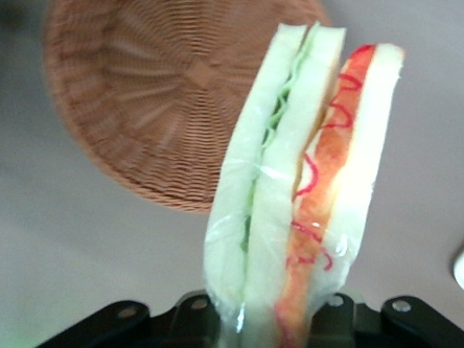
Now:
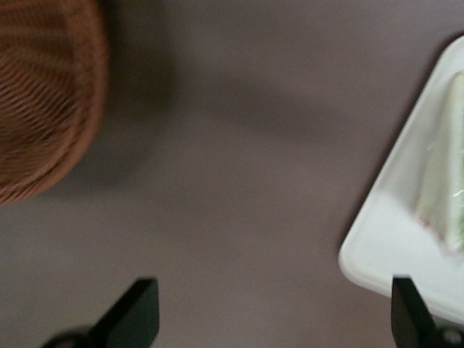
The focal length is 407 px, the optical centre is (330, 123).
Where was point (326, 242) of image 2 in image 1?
[443, 257]
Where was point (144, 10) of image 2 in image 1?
hidden
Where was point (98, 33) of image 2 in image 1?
hidden
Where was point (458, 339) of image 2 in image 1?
on the gripper
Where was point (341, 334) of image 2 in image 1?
hidden
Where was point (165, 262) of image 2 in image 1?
hidden
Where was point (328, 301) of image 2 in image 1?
[434, 301]
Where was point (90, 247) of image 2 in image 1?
hidden
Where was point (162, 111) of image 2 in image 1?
hidden
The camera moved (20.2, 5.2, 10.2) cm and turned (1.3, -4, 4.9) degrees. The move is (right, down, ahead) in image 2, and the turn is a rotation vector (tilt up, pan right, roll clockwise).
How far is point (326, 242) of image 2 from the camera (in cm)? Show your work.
Same point in image 1: (443, 257)
Lens distortion: small
With the camera's turn undone = (443, 257) rotated by (-1.3, 4, -4.9) degrees = (487, 259)
Parallax in x = 487 − 326 = 161 px
Pixels from centre = 487 − 330 = 157 px
Depth = (focal length × move right − pixels from centre × move ahead) / parallax = (407 × 20.2 − 157 × 10.2) / 161 = (8221.4 − 1601.4) / 161 = 6620 / 161 = 41.1 cm
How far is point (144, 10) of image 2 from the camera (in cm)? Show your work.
Same point in image 1: hidden, so can't triangulate
Depth ≈ 34.3 cm
